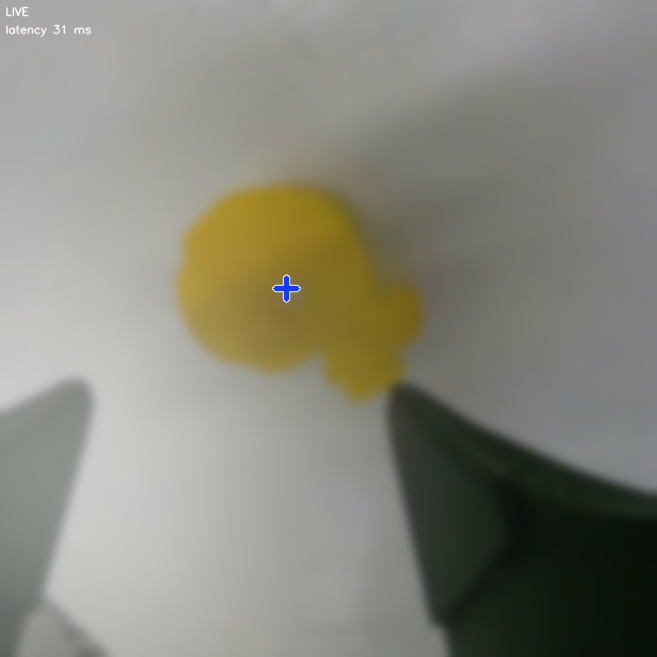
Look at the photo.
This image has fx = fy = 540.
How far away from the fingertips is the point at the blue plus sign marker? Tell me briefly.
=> Estimated at 47 millimeters.
